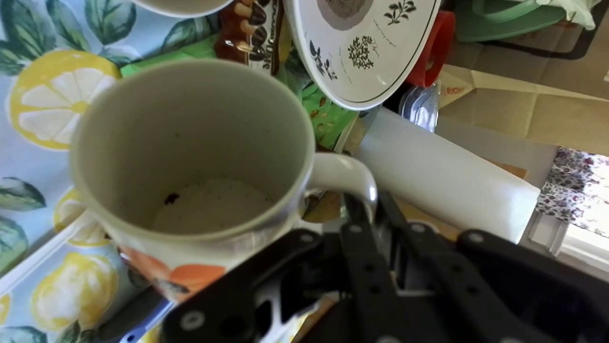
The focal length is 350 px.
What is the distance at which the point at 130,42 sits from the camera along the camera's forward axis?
27.3 cm

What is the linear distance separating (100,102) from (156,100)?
24mm

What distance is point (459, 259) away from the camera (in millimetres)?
100

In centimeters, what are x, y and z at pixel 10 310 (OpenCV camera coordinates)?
(-23.2, 10.9, 27.5)

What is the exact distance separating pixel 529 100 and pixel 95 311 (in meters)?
0.757

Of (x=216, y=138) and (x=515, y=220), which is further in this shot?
(x=515, y=220)

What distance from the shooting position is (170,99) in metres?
0.148

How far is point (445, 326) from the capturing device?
84 millimetres

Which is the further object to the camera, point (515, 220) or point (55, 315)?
point (515, 220)

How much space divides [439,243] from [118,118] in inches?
4.97

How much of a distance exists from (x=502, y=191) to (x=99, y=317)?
0.478 m

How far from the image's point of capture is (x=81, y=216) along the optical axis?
0.292 m

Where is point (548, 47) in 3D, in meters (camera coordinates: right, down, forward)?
(0.416, -0.212, 0.598)

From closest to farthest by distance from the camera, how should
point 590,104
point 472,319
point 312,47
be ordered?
point 472,319
point 312,47
point 590,104

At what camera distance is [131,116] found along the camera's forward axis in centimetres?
14.0

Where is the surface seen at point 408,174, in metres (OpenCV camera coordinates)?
(0.160, 0.003, 0.542)

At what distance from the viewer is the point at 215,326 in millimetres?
82

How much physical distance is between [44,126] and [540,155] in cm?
144.3

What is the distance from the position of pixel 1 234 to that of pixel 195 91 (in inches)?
8.49

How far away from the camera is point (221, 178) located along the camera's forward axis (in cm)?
19.8

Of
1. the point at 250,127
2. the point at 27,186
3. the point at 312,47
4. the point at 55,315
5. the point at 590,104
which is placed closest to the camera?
the point at 250,127

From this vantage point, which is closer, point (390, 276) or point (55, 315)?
point (390, 276)

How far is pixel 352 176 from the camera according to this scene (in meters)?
0.147
